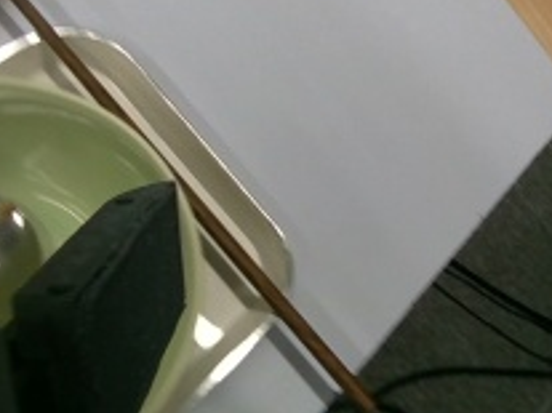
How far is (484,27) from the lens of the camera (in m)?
0.337

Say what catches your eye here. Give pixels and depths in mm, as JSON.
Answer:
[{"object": "chopstick", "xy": [228, 246], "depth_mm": 237}]

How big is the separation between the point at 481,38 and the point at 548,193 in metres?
0.894

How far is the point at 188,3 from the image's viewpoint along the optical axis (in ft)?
0.910

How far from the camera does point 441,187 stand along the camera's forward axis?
0.302 m

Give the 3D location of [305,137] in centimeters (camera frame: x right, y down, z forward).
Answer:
(1.5, -3.4, 28.2)

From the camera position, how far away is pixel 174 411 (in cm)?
22.3

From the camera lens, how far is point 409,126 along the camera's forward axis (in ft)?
0.997

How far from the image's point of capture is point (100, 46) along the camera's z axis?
0.242 metres

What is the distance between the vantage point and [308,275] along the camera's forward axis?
0.268 m

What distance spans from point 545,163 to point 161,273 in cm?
119.4

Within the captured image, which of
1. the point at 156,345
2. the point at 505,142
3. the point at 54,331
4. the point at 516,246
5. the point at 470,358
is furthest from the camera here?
the point at 516,246

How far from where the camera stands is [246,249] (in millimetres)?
257

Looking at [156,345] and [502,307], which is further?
[502,307]

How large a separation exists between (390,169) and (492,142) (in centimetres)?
7.2

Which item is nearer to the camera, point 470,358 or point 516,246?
point 470,358

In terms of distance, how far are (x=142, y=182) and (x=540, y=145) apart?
24.5 centimetres

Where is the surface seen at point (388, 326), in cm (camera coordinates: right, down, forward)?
(5.4, 5.7, 27.6)
